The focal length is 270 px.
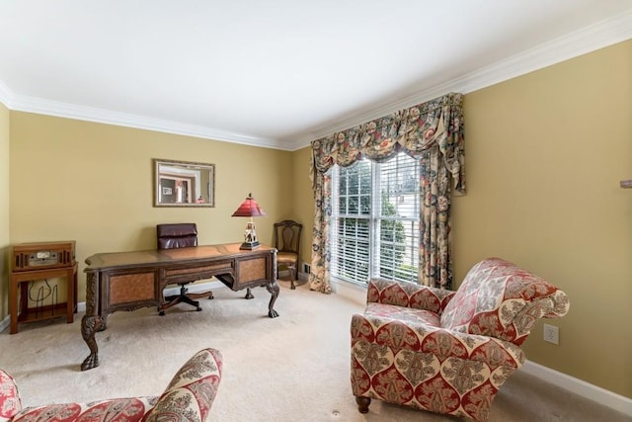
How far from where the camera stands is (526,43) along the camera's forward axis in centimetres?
195

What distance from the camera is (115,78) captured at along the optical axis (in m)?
2.46

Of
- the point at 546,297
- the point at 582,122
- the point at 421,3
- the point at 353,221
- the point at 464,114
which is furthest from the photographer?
the point at 353,221

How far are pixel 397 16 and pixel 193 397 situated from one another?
2.14m

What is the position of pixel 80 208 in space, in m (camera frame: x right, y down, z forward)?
(-2.82, -0.04, 3.19)

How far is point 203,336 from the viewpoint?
8.54 feet

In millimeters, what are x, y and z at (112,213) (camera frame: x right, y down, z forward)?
(-2579, 37, 3369)

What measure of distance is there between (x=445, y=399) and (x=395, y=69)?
2419 millimetres

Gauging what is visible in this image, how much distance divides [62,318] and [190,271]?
1738 millimetres

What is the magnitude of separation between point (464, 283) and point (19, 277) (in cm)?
396

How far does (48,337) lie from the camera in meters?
2.53

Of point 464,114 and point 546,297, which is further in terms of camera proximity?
point 464,114

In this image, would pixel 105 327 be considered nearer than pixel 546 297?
No

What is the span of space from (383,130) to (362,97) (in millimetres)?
441

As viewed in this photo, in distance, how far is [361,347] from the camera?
1.57 metres

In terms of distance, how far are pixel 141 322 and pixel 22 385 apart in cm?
104

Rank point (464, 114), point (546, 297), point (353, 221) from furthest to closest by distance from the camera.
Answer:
1. point (353, 221)
2. point (464, 114)
3. point (546, 297)

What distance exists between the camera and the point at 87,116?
321 cm

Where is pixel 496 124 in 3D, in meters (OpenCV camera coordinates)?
(1.53, -0.74, 2.26)

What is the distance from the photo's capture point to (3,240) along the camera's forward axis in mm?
2744

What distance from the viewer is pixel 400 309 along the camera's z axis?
6.92 ft

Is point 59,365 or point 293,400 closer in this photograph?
point 293,400

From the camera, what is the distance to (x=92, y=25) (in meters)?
1.76
